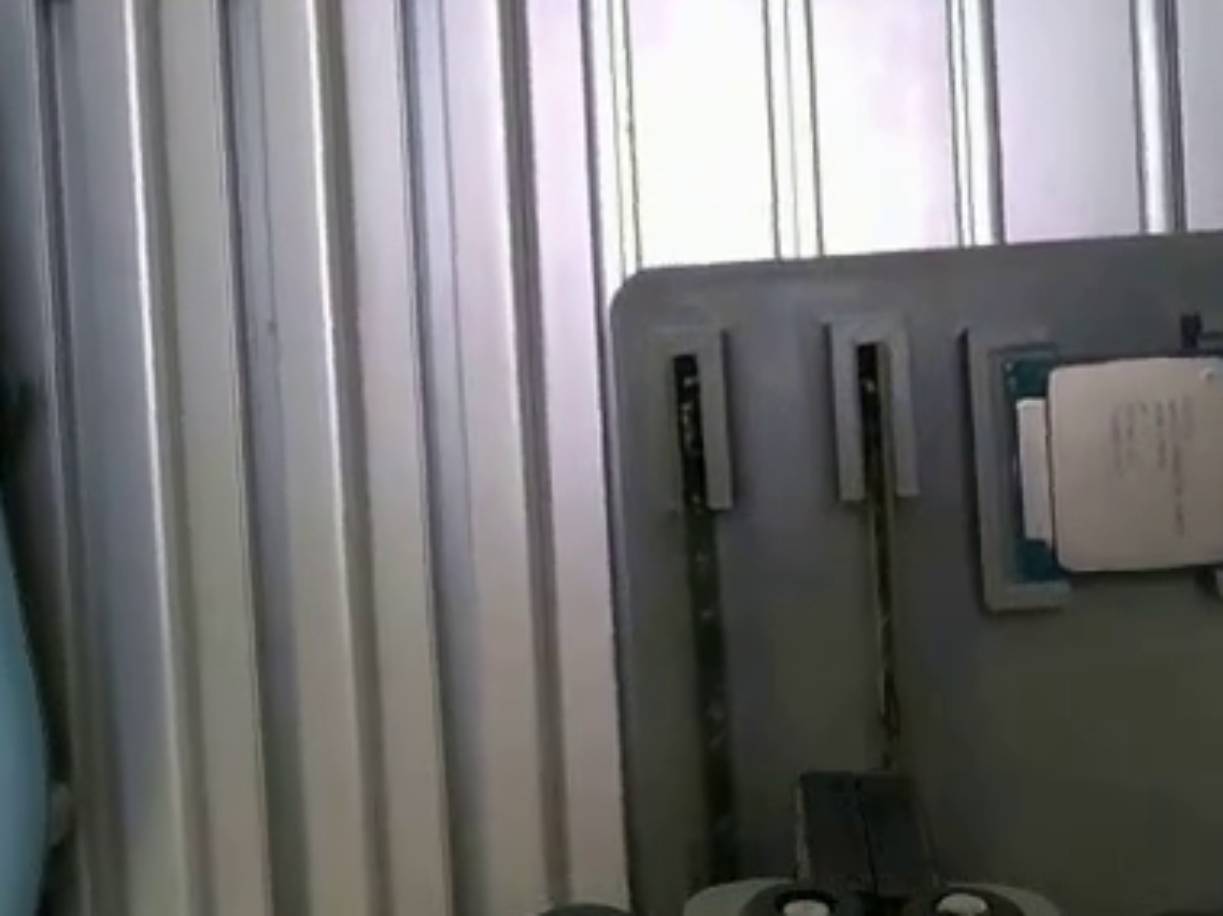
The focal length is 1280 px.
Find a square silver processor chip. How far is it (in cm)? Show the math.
Position in the image: (1143, 459)
Edge pixels: (1139, 359), (1151, 568)
Size in the image = √((1151 - 1139)² + (568 - 359)²) = 209 px
True size ≈ 4.2 cm
Depth = focal length · true size / size in the image = 1280 · 4.2 / 209 = 25.7 cm
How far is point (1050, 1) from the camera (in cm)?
27.6
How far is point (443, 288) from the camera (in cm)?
28.1
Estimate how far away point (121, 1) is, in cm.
27.9
